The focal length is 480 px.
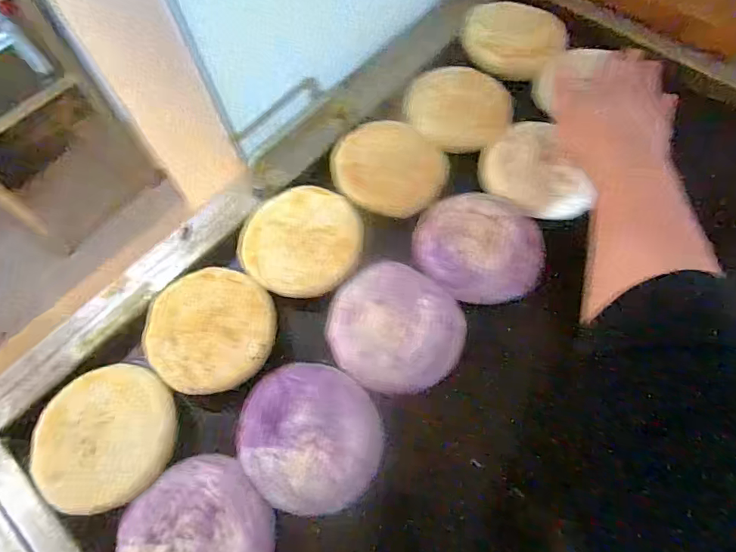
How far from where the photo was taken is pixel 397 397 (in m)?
0.36

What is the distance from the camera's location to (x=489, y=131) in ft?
1.52

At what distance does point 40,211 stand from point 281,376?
1385 mm

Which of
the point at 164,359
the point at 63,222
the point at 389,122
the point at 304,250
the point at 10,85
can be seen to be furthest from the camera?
the point at 63,222

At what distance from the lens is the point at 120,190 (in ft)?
5.17

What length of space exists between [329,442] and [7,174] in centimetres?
138.0

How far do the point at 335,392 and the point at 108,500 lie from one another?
17.3 cm

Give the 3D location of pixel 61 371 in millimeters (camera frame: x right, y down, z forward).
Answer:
(-245, 77, 380)

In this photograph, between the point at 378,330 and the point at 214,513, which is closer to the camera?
the point at 214,513

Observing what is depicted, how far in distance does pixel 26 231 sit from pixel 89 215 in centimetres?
18.2

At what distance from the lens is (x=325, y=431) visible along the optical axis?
13.67 inches

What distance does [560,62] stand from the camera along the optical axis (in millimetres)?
484

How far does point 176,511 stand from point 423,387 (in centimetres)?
19.5

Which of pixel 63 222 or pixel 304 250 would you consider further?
pixel 63 222

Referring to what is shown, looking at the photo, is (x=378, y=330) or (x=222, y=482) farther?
(x=378, y=330)

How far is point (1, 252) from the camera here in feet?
4.42

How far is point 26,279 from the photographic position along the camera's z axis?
1409 millimetres

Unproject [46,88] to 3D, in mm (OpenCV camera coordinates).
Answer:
(-843, -493, 1245)

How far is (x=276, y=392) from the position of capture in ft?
1.18

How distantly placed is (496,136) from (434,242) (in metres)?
0.13

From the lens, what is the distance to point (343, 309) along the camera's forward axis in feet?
1.29

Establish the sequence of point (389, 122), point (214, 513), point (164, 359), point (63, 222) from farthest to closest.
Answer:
point (63, 222)
point (389, 122)
point (164, 359)
point (214, 513)

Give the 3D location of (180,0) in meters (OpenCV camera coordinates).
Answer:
(-0.131, -0.192, 0.332)
